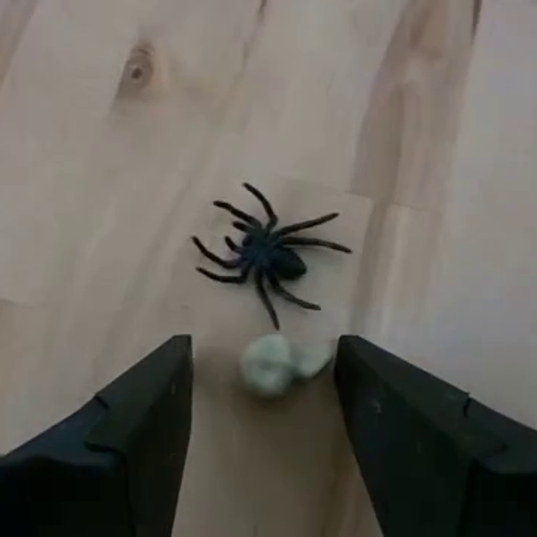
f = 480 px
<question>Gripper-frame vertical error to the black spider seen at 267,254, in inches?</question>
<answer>0.8 inches up</answer>
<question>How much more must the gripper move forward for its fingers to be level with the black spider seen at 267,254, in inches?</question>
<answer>about 0.5 inches</answer>
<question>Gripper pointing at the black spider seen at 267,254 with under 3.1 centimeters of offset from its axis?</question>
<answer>yep</answer>
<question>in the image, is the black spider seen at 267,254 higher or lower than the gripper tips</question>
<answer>higher</answer>
